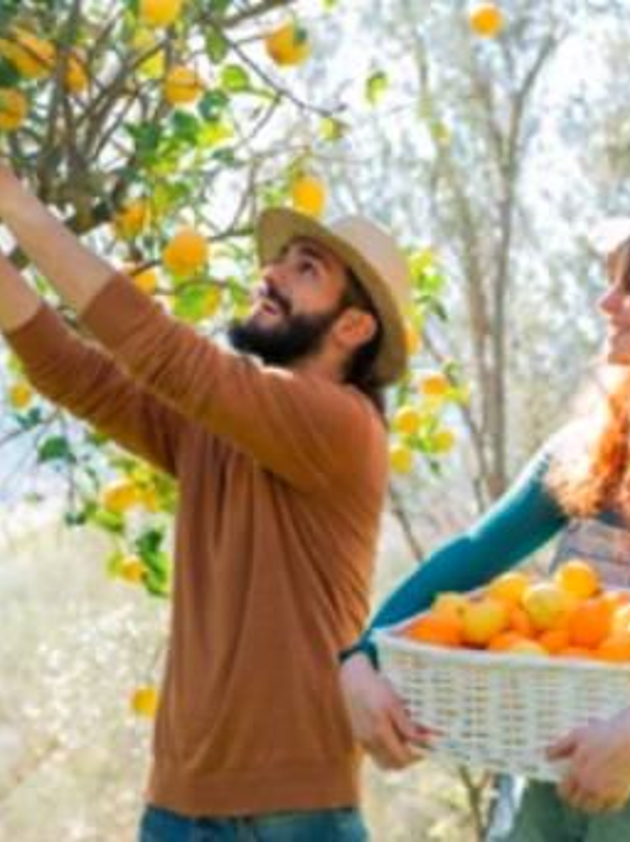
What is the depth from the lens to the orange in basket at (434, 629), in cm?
485.4
